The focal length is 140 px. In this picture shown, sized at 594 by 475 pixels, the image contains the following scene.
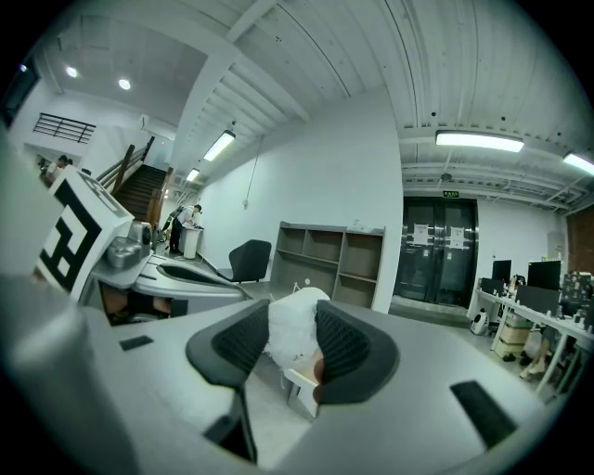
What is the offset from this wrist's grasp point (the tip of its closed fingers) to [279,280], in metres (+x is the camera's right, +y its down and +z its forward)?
(-0.152, 0.399, 1.132)

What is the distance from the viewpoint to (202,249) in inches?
111.55

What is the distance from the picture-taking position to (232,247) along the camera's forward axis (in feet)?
6.493

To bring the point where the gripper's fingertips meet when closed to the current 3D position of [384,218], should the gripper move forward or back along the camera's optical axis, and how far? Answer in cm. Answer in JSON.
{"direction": "forward", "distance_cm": 72.4}

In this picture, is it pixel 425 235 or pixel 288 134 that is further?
pixel 425 235

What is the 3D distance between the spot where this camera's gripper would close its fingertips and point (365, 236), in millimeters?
893

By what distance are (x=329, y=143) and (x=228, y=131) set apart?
1.666m

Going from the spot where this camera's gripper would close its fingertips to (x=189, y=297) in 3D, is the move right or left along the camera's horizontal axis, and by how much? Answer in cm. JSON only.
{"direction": "left", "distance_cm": 7.4}

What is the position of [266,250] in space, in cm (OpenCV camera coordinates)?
(-28.8, 17.3, 129.9)

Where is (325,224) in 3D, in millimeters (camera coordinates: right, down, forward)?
(227, -56, 1102)

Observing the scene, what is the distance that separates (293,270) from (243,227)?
3.505 ft

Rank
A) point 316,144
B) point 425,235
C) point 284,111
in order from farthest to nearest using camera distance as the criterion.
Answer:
point 425,235, point 284,111, point 316,144

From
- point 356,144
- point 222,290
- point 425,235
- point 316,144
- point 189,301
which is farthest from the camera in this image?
point 425,235

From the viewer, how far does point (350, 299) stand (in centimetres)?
84.7

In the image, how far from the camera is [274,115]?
1.718 meters

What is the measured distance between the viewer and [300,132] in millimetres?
1534

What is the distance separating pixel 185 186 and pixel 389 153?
528.3 centimetres

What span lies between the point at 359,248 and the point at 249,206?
5.081 feet

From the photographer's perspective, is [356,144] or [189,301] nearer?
[189,301]

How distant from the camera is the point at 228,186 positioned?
8.155 ft

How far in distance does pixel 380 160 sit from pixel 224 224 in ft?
7.959

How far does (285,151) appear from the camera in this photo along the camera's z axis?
5.344 ft

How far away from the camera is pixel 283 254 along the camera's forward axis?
4.185ft

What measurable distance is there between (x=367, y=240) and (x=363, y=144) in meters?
0.822

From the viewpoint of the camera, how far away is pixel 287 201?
56.11 inches

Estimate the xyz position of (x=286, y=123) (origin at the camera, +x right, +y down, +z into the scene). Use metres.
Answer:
(-0.160, -1.617, 1.772)
